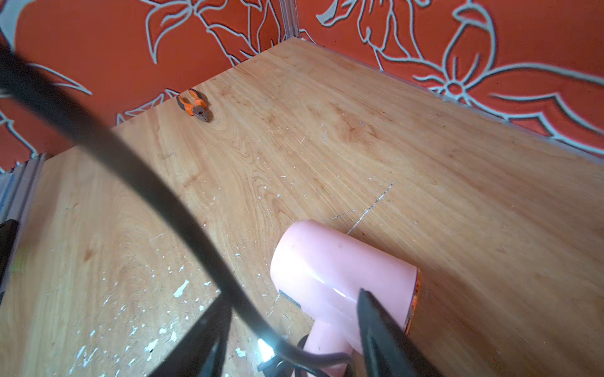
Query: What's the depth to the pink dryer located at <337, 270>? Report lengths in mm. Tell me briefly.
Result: Depth: 165 millimeters.
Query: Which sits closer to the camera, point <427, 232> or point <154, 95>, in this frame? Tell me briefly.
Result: Point <427, 232> is nearer the lens.
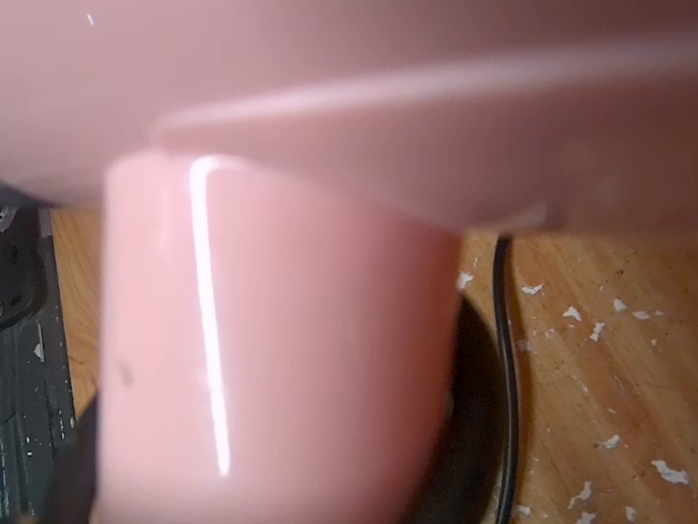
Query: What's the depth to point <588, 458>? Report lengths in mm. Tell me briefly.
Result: Depth: 216 millimeters.
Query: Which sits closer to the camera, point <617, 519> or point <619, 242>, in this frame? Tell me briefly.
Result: Point <617, 519> is nearer the lens.
